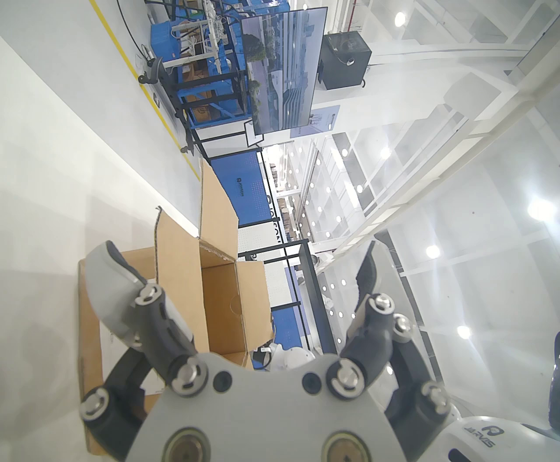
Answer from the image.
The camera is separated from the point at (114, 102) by 1.355 m.
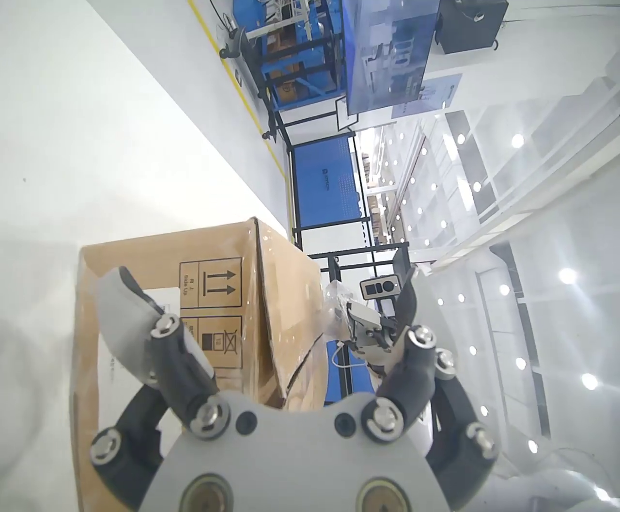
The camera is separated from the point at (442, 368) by 0.077 m.
